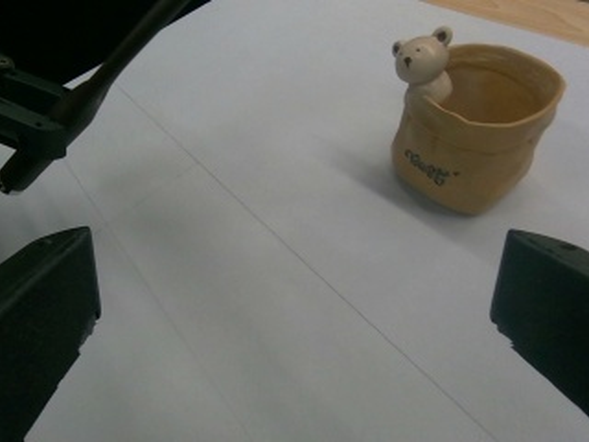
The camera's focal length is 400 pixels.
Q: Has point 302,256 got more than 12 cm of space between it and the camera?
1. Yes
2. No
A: 1. Yes
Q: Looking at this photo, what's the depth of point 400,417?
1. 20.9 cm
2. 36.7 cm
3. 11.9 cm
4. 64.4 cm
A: 1. 20.9 cm
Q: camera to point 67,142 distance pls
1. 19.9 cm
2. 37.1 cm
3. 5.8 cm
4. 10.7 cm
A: 1. 19.9 cm
